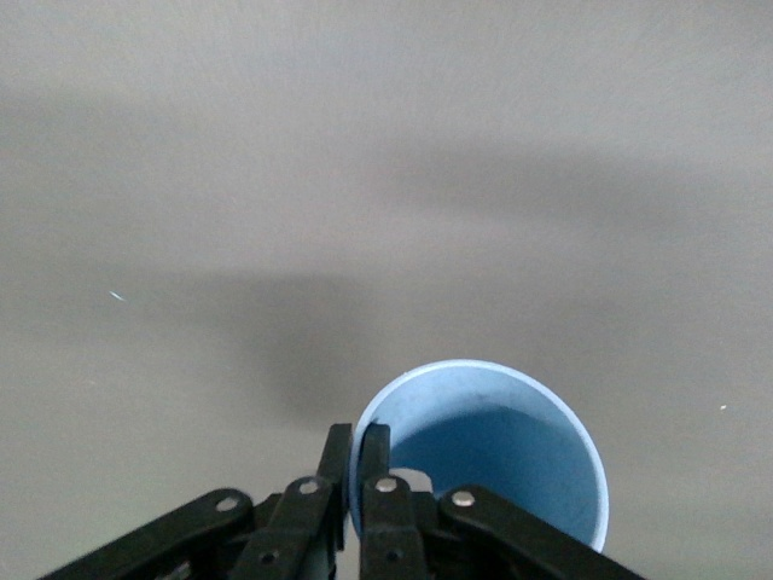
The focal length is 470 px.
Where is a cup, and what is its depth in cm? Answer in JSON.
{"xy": [483, 447], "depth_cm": 18.9}
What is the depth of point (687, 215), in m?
0.277
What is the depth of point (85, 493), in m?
0.378
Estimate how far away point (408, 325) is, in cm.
31.0
